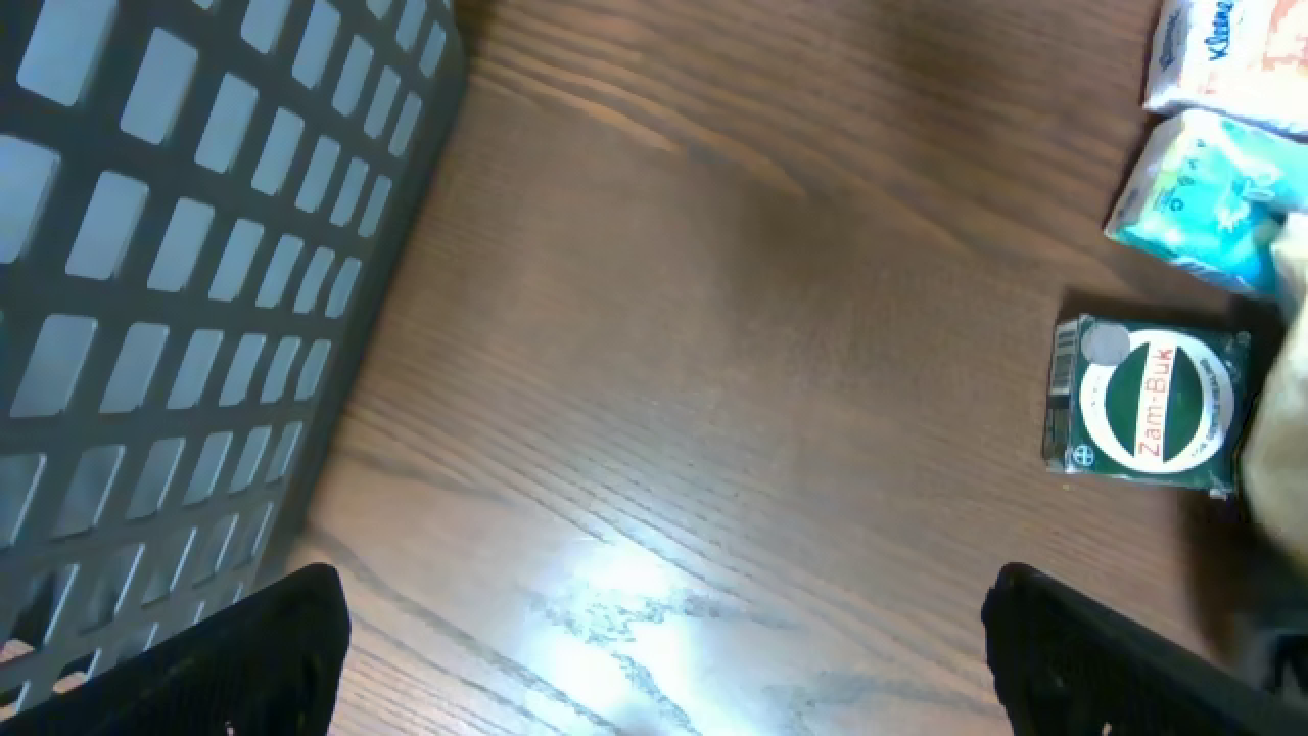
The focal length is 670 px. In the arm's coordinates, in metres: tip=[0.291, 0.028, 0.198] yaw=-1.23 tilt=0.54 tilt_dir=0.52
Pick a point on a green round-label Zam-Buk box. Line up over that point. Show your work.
Green round-label Zam-Buk box: pixel (1147, 379)
Where the gripper would land: (704, 480)
Gap right in the image ~ 0.174 m
Gap up in the image ~ 0.044 m
Image right, in the arm's axes = (cos(yaw), sin(yaw)) = (cos(-1.23), sin(-1.23)) = (0.334, -0.942)
Image up, in the arm's axes = (-sin(yaw), cos(yaw)) = (0.942, 0.334)
Move = gap right * image right + gap up * image up = 0.174 * (0.334, -0.942) + 0.044 * (0.942, 0.334) = (0.100, -0.149) m
New position = tip + move = (0.291, 0.028) + (0.100, -0.149) = (0.391, -0.121) m
Distance to move = sqrt(0.100**2 + (-0.149)**2) = 0.179 m
Already lined up (within 0.02 m)? 0.179 >= 0.02, so no
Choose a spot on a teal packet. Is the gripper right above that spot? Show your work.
Teal packet: pixel (1219, 176)
Where the gripper would land: (704, 480)
Gap right in the image ~ 0.198 m
Gap up in the image ~ 0.123 m
Image right, in the arm's axes = (cos(yaw), sin(yaw)) = (cos(-1.23), sin(-1.23)) = (0.334, -0.942)
Image up, in the arm's axes = (-sin(yaw), cos(yaw)) = (0.942, 0.334)
Move = gap right * image right + gap up * image up = 0.198 * (0.334, -0.942) + 0.123 * (0.942, 0.334) = (0.182, -0.145) m
New position = tip + move = (0.291, 0.028) + (0.182, -0.145) = (0.473, -0.117) m
Distance to move = sqrt(0.182**2 + (-0.145)**2) = 0.233 m
Lined up (within 0.02 m)? 0.233 >= 0.02, so no
